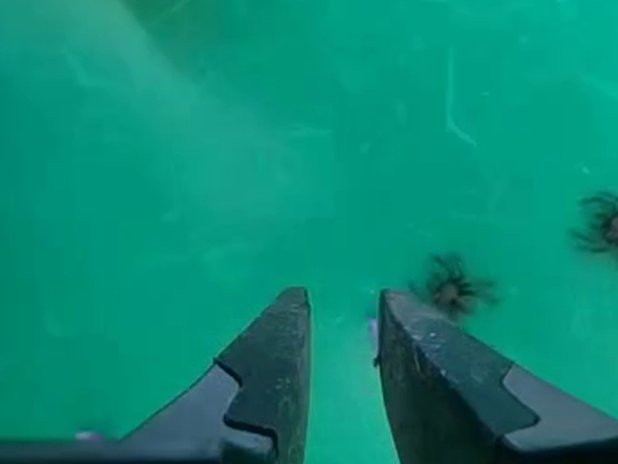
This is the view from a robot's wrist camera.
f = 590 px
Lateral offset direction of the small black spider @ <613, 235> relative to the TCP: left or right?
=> right
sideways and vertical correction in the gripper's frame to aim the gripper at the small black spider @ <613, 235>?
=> Right by 10.9 centimeters / down by 2.6 centimeters
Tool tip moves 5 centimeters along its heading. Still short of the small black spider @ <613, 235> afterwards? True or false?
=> True
